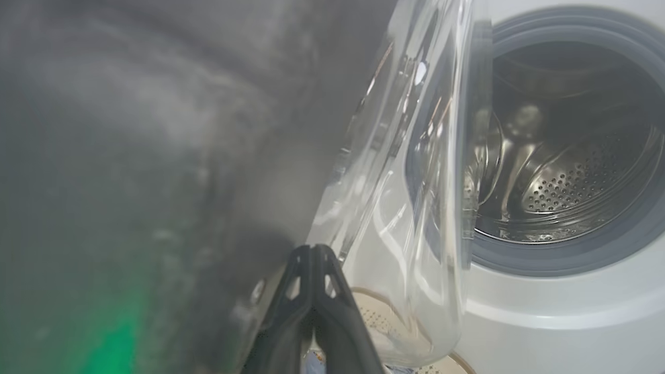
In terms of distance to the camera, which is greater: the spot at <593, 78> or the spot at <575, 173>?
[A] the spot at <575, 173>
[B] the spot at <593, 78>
A
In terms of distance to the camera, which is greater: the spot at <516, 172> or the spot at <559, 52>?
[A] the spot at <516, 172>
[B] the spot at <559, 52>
A
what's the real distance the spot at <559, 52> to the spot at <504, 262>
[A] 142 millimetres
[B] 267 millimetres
B
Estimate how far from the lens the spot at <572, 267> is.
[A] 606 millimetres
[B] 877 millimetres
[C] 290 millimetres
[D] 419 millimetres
D
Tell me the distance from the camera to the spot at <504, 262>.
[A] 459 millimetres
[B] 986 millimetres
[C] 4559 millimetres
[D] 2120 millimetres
A
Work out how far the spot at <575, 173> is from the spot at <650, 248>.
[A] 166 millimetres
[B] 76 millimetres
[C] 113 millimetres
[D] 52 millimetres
C
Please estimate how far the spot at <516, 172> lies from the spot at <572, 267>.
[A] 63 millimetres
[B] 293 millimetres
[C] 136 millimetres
C
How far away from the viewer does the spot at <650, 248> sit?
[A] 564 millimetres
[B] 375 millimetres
B
